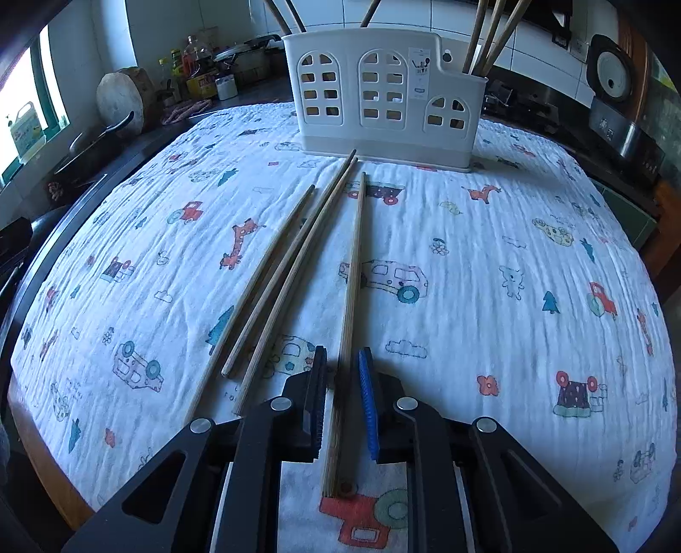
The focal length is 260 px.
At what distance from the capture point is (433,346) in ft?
0.425

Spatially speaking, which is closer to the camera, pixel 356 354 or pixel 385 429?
pixel 385 429

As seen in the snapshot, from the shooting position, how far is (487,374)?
0.117m

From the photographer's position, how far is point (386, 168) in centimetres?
23.0

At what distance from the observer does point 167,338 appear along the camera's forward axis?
0.462 feet

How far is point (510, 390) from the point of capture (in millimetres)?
110

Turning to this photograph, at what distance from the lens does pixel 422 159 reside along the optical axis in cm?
23.4

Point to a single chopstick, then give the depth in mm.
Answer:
(354, 272), 155 mm

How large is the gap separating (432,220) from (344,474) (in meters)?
0.175

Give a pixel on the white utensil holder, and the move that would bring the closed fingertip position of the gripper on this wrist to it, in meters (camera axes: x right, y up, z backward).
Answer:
(383,94), offset (0.039, 0.215, -0.059)

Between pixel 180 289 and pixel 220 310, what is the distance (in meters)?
0.044

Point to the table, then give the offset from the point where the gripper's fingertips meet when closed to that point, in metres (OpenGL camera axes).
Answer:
(490, 238), offset (0.113, 0.075, -0.043)

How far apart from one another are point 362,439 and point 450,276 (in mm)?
109

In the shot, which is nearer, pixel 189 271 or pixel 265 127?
pixel 189 271

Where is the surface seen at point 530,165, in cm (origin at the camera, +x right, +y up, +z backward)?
(26.1, 16.9, -25.6)

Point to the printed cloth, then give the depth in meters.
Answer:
(511,340), 0.126 meters

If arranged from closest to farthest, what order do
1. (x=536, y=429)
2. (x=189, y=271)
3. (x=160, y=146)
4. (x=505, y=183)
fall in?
(x=536, y=429) → (x=189, y=271) → (x=505, y=183) → (x=160, y=146)

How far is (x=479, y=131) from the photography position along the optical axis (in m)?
0.315

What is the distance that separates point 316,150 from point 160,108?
796 mm

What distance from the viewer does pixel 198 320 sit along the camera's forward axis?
14.8cm

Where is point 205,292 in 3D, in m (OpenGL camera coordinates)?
(-0.090, -0.002, -0.160)
